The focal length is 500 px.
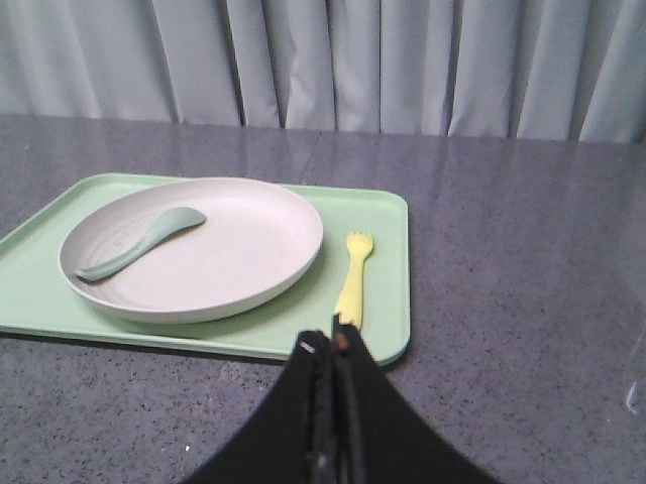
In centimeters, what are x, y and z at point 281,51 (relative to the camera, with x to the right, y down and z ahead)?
(-5.7, -26.5, 74.2)

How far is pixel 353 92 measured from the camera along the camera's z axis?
2.449 feet

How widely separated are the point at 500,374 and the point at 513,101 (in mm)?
504

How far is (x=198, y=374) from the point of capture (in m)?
0.337

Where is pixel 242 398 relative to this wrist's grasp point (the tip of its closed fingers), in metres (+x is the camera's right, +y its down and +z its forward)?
(-0.052, 0.076, 0.203)

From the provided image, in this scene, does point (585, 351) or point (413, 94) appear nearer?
point (585, 351)

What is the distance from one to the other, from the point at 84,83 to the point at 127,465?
2.280ft

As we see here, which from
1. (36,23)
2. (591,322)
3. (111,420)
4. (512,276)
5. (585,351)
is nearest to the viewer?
(111,420)

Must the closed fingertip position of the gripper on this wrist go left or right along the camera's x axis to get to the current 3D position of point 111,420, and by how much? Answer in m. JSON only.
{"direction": "left", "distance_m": 0.130}

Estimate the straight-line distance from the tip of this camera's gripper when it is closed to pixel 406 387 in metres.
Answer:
0.228

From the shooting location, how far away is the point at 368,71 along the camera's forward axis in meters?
0.724

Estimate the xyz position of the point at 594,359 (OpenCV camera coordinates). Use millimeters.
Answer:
(191, 90, 349)

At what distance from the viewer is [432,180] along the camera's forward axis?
2.013 ft

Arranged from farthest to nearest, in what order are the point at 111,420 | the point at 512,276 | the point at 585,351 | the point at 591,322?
the point at 512,276
the point at 591,322
the point at 585,351
the point at 111,420

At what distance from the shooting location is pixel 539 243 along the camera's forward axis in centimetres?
48.5

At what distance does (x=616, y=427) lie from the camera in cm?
30.1

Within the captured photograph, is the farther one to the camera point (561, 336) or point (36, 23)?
point (36, 23)

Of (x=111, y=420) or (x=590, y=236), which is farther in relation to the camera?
(x=590, y=236)

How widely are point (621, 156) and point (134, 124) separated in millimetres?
718

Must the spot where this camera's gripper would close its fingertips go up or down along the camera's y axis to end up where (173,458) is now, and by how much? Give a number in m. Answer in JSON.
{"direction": "down", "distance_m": 0.097}

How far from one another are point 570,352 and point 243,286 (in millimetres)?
253

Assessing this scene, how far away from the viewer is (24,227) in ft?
1.603

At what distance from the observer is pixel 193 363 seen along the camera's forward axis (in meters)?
0.346

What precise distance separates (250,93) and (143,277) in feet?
1.394

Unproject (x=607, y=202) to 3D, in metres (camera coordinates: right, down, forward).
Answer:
(0.322, -0.032, 0.563)

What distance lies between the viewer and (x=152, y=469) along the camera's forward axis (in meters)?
0.277

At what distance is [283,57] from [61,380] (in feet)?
1.831
